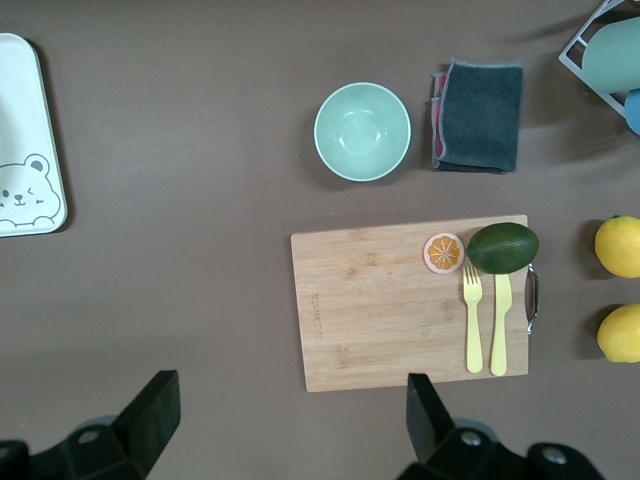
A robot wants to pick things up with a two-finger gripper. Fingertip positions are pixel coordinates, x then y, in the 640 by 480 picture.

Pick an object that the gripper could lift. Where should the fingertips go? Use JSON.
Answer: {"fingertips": [[496, 277], [503, 217]]}

